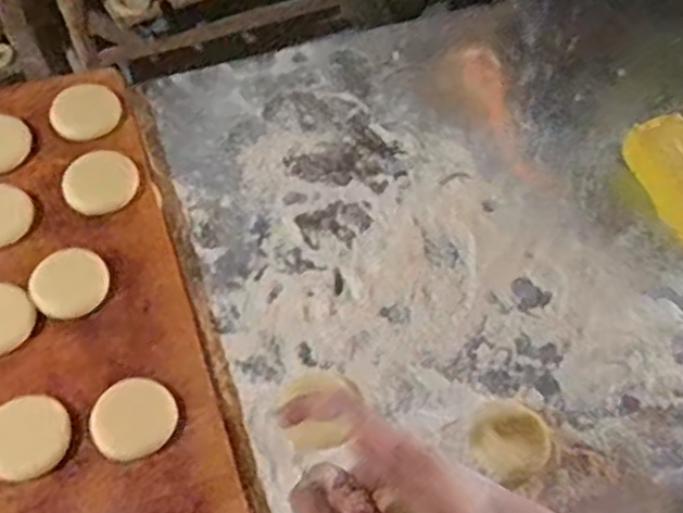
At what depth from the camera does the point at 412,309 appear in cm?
68.0

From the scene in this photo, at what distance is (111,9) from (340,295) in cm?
131.3

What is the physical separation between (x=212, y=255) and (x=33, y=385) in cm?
18.7

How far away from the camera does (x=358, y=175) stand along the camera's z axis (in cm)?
75.4

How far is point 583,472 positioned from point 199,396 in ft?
1.036

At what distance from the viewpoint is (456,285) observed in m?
0.694

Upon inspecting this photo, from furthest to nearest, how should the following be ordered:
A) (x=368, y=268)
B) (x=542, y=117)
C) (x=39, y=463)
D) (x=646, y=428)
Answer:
(x=542, y=117)
(x=368, y=268)
(x=646, y=428)
(x=39, y=463)

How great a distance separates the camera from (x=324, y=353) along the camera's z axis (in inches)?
25.69

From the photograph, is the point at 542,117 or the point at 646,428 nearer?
the point at 646,428

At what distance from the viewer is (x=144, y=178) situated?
715mm

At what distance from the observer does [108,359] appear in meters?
0.623

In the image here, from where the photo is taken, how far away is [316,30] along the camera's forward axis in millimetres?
1906

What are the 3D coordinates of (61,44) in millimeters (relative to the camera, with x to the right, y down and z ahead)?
(-640, -485, 1736)

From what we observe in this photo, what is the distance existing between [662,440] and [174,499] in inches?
15.66

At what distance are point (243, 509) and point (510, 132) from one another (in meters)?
0.454

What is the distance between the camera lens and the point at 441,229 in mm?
721

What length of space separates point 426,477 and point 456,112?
0.478 meters

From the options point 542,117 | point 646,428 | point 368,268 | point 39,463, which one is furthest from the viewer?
point 542,117

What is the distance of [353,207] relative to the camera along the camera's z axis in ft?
2.411

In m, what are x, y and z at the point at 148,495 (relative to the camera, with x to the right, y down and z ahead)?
(-0.144, 0.178, 0.568)

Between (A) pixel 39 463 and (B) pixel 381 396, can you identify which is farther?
(B) pixel 381 396

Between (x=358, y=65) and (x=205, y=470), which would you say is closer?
(x=205, y=470)

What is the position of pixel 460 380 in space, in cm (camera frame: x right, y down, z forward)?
(10.2, 10.6, 64.7)
